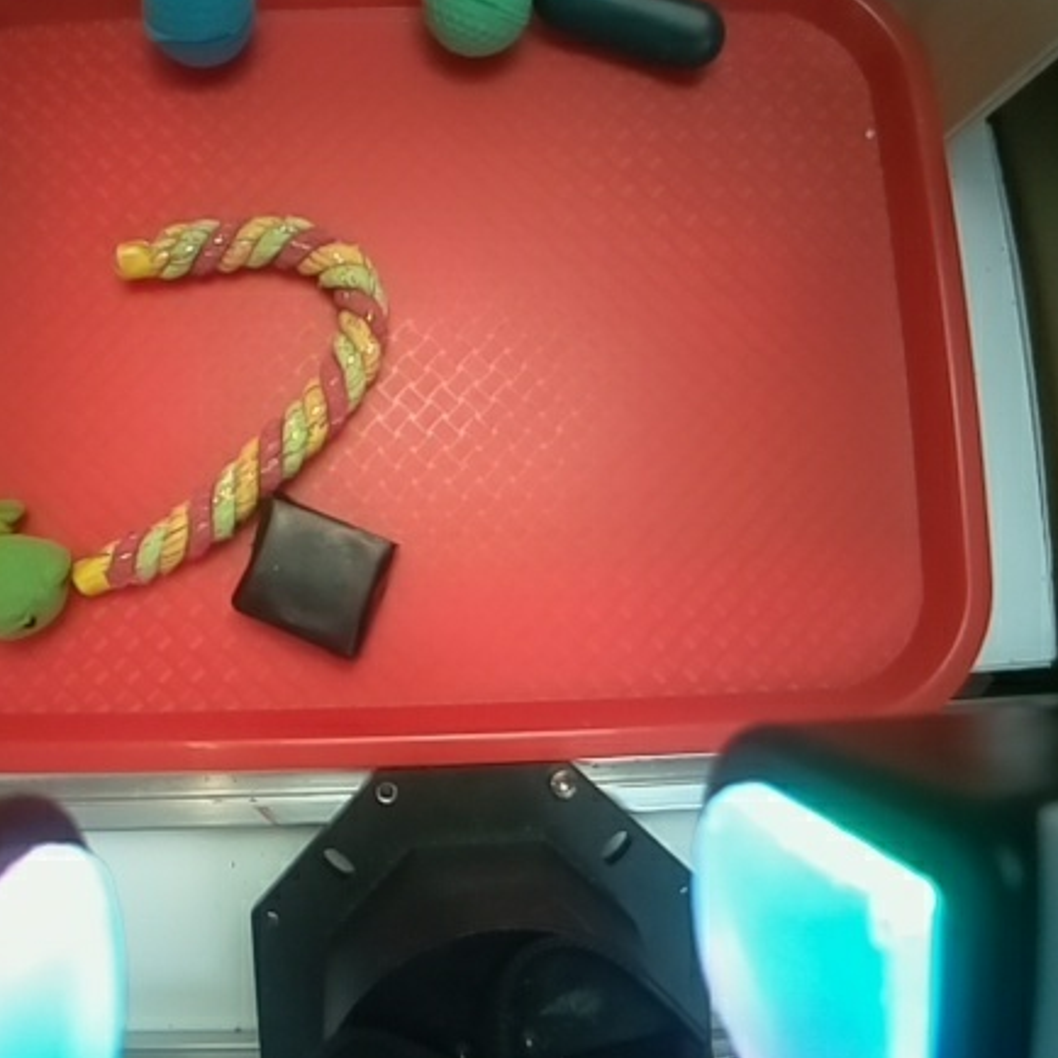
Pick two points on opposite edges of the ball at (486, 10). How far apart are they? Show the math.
Real size ≈ 3.8 cm
Edges: (422, 10), (532, 10)
Apparent size = 532 − 422 = 110 px
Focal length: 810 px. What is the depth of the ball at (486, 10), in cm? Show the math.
Distance = focal length × real size / apparent size = 810 × 3.8 / 110 = 28.0 cm
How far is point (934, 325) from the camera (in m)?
0.287
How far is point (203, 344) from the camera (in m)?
0.289
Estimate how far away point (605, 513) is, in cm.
29.0
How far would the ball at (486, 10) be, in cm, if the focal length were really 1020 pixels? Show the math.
Distance = focal length × real size / apparent size = 1020 × 3.8 / 110 = 35.2 cm
